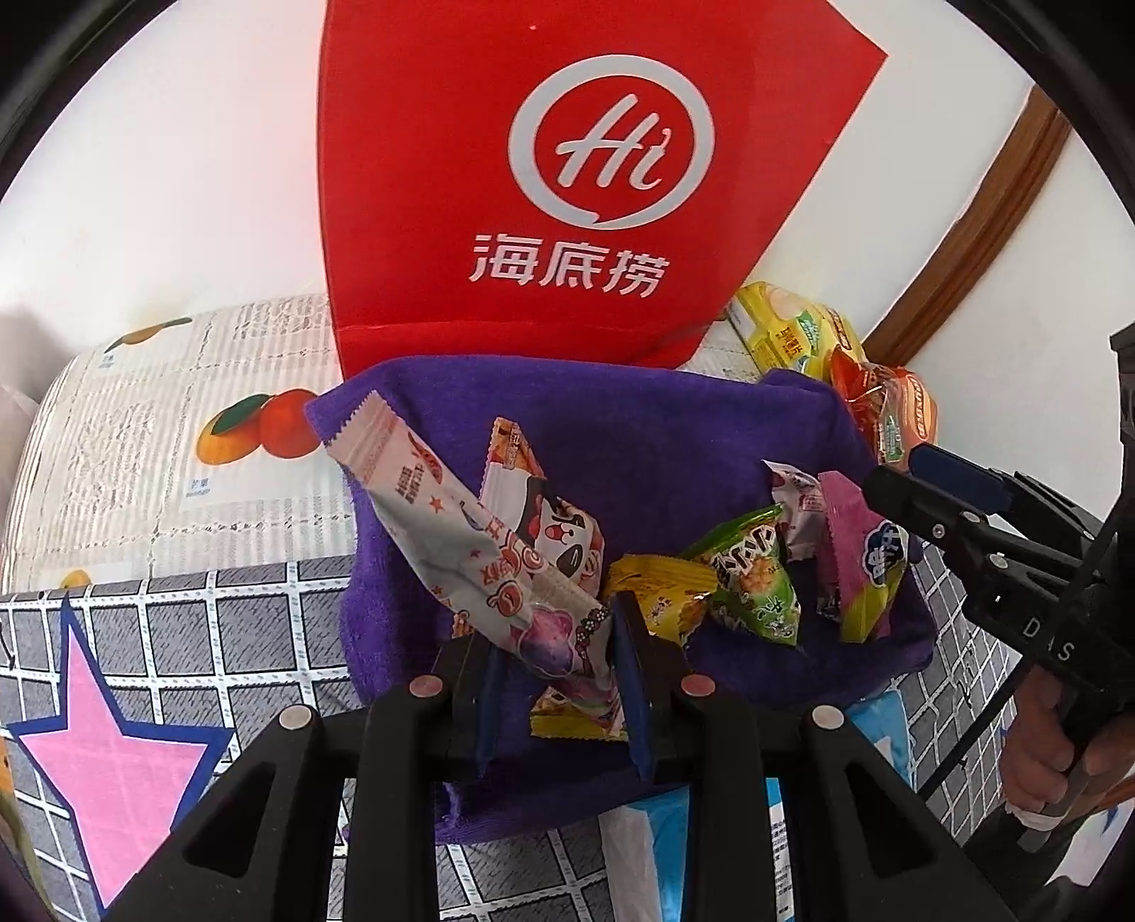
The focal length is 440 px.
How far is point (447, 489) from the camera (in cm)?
8.5
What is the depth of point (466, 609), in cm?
8.7
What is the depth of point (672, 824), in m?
0.107
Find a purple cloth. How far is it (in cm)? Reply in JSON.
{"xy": [660, 452], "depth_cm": 24.6}
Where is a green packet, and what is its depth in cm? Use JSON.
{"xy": [758, 600], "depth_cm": 17.0}
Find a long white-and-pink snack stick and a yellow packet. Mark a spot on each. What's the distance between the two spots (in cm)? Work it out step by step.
Long white-and-pink snack stick: pixel (459, 549), depth ≈ 8.3 cm
Yellow packet: pixel (786, 331), depth ≈ 31.3 cm
Gap across the image ≈ 25.6 cm
Depth gap = 31.3 - 8.3 = 23.0 cm
Straight-line distance = sqrt(gap across the image^2 + depth gap^2) = sqrt(25.6^2 + 23.0^2) = 34.4 cm
